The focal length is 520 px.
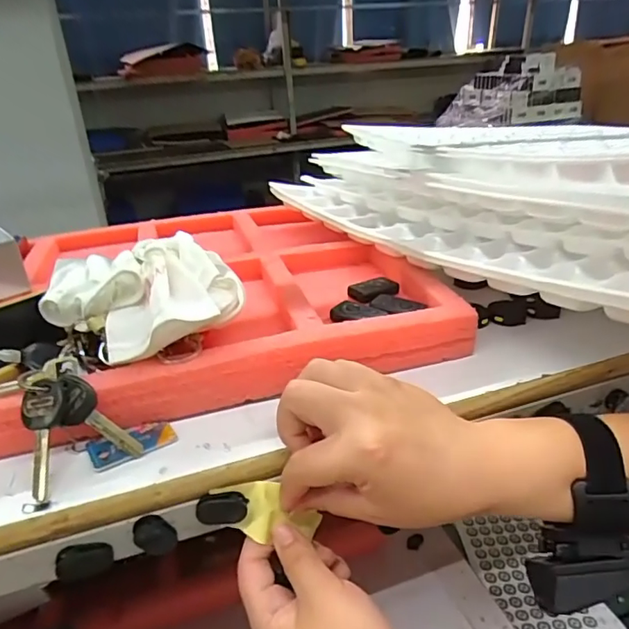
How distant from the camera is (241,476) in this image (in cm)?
30.5

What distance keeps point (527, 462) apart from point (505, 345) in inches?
5.50

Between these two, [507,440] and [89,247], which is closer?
[507,440]

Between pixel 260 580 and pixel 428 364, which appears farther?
pixel 428 364

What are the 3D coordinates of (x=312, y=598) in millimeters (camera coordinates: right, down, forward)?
(-1, 152, 279)

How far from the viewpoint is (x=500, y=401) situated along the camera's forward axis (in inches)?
13.80

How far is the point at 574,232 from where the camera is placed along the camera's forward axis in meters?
0.378

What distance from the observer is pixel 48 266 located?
59.6cm

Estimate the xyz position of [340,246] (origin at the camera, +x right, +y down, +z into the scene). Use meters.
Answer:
(0.026, -0.067, 0.515)

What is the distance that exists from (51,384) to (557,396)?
33.3 centimetres

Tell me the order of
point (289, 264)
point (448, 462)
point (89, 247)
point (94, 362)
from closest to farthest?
point (448, 462) → point (94, 362) → point (289, 264) → point (89, 247)

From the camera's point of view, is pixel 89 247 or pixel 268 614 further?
pixel 89 247

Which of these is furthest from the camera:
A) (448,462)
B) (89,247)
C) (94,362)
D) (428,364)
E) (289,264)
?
(89,247)

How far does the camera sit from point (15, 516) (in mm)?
274

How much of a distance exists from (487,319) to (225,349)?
0.222 meters

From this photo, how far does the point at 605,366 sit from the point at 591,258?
8.1 cm

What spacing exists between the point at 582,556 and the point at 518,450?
0.075 meters

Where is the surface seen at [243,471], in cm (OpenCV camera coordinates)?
(-4.2, 9.2, 30.5)

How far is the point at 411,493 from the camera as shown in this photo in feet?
0.900

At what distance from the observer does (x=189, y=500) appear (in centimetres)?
29.9

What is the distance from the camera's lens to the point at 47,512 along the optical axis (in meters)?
0.277

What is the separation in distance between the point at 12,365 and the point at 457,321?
29.4cm

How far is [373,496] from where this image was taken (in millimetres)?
276
